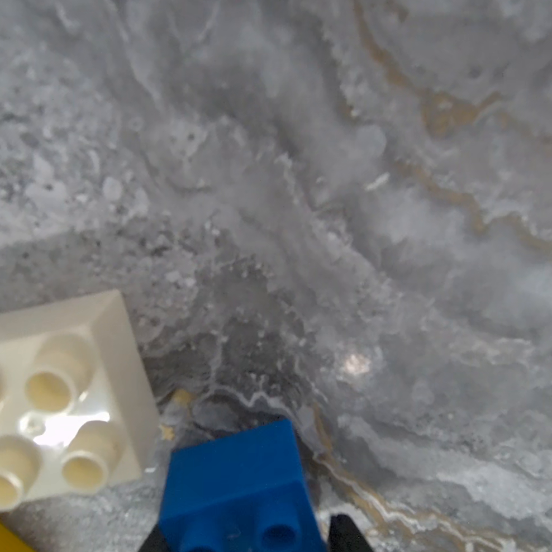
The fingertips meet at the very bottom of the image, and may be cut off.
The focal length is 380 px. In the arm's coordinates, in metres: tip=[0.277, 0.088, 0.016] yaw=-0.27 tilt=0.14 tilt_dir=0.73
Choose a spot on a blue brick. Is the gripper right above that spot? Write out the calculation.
Blue brick: pixel (238, 526)
Where the gripper would land: (260, 539)
Error right in the picture ≈ -0.005 m
Error up in the picture ≈ 0.015 m
Picture right, in the arm's axes = (cos(yaw), sin(yaw)) = (cos(-0.27), sin(-0.27)) = (0.964, -0.267)
Picture up, in the arm's axes = (-sin(yaw), cos(yaw)) = (0.267, 0.964)
Move = error right × picture right + error up × picture up = -0.005 × (0.964, -0.267) + 0.015 × (0.267, 0.964) = (-0.001, 0.016) m
Goal = tip + move = (0.277, 0.088) + (-0.001, 0.016) = (0.276, 0.104) m
Length of the move = √((-0.001)² + 0.016²) = 0.016 m
Lined up (within 0.02 m)? 0.016 < 0.02, so yes
